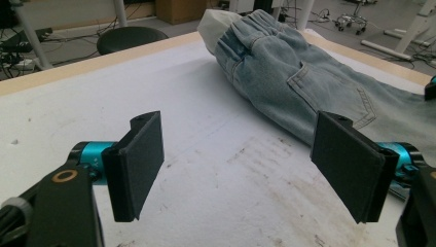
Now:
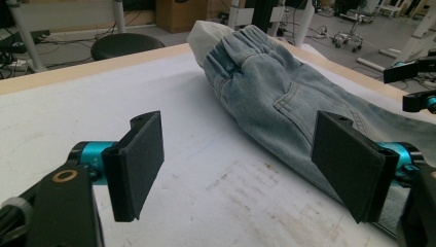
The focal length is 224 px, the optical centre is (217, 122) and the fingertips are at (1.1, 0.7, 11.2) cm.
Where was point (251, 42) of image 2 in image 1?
[259, 26]
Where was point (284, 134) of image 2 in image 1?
[295, 110]
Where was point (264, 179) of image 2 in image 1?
[279, 152]
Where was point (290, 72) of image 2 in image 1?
[298, 52]
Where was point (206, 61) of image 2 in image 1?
[217, 46]
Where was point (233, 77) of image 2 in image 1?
[245, 60]
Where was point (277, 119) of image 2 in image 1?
[288, 97]
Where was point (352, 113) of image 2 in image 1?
[359, 91]
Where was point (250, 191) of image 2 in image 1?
[267, 163]
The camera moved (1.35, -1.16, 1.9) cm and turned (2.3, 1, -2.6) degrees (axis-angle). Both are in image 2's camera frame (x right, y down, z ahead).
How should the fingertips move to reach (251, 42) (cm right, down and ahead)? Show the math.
In image 1: (259, 26)
Lens distortion: small
With the camera's turn undone = (259, 26) rotated by (-2.3, -1, 2.6) degrees = (258, 39)
Parallax in x = 258 - 251 = 7 px, too small to triangulate
Estimated depth ≈ 27.6 cm
Right of the camera = (x - centre x) · depth / focal length = (251 - 217) · 27.6 / 224 = 4.2 cm
Down from the camera = (y - centre y) · depth / focal length = (42 - 122) · 27.6 / 224 = -9.9 cm
From the fingertips = (right, down, depth) - fingertips = (4.2, -9.9, 27.6) - (1.1, 0.7, 11.2) = (3.1, -10.6, 16.4) cm
Between the fingers? no
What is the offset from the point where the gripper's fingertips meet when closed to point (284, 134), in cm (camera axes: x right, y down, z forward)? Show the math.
In image 1: (295, 110)
Lens distortion: small, but the parallax is too slight for a reliable depth
Estimated depth ≈ 23.6 cm
Right of the camera = (x - centre x) · depth / focal length = (284 - 217) · 23.6 / 224 = 7.1 cm
Down from the camera = (y - centre y) · depth / focal length = (134 - 122) · 23.6 / 224 = 1.3 cm
From the fingertips = (right, down, depth) - fingertips = (7.1, 1.3, 23.6) - (1.1, 0.7, 11.2) = (6.0, 0.6, 12.4) cm
Between the fingers? no
